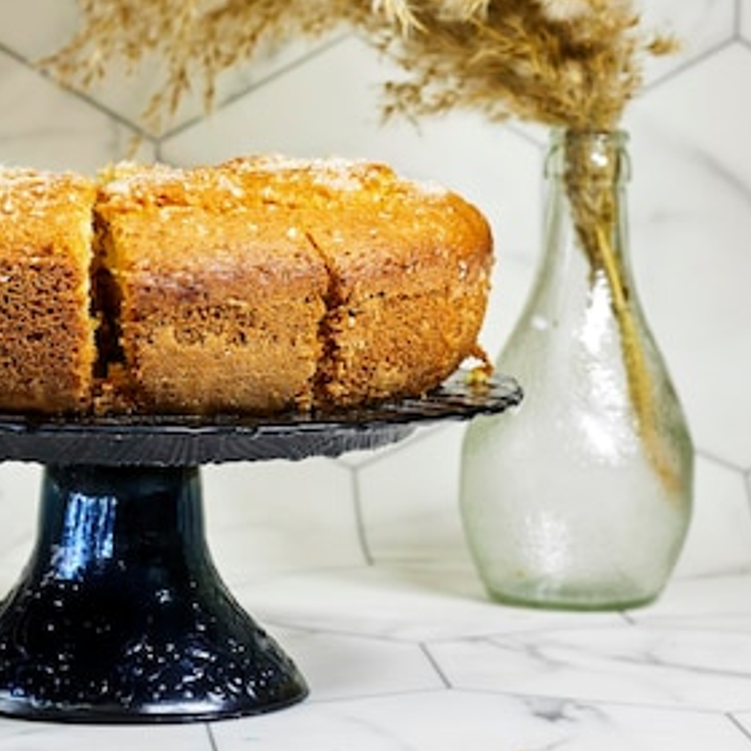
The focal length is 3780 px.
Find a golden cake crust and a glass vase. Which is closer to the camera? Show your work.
Golden cake crust: pixel (124, 285), depth ≈ 121.1 cm
Glass vase: pixel (580, 414), depth ≈ 144.1 cm
Depths: 121.1 < 144.1
Closer to the camera: golden cake crust
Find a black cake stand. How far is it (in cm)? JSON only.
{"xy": [111, 545], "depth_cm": 127.6}
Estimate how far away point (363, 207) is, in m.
1.253
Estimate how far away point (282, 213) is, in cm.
123.7
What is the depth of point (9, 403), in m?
1.214
